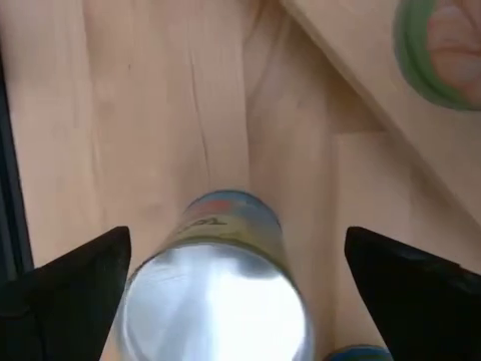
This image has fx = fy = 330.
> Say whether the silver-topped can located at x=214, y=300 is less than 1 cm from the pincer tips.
no
